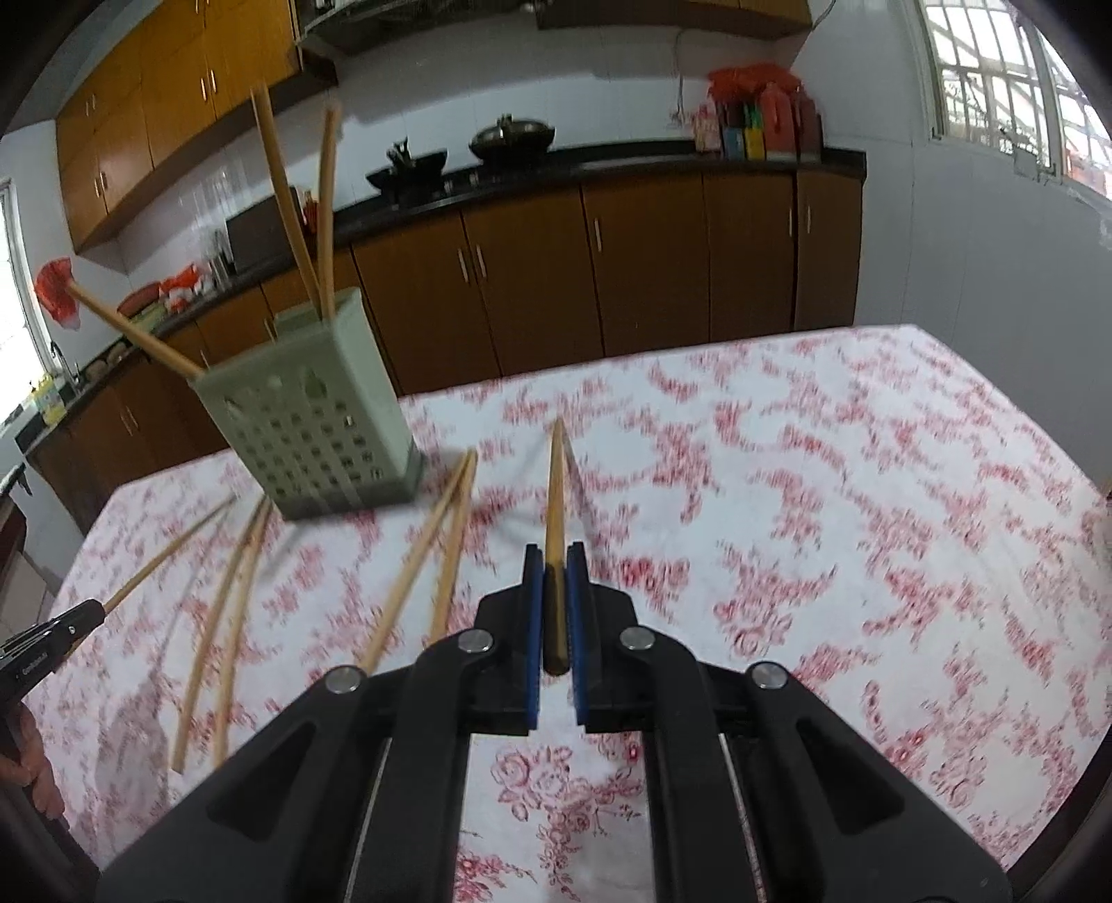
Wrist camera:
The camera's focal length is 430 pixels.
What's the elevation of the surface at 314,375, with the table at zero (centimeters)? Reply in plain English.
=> Relative to the table, the height of the surface at 314,375 is 11.2cm.
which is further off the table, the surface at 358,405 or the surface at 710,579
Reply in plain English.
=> The one that's higher is the surface at 358,405.
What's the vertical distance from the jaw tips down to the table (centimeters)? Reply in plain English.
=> To bring its tips level with the table, the hand must descend 8.2cm.
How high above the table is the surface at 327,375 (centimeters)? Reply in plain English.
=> Relative to the table, the height of the surface at 327,375 is 10.9cm.
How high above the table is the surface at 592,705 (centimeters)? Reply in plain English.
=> Relative to the table, the height of the surface at 592,705 is 11.3cm.
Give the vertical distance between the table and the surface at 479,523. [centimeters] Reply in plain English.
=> The surface at 479,523 is 0.0cm above the table.
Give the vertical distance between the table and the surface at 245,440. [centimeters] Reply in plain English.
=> Measured up from the table, the surface at 245,440 is at 8.1cm.
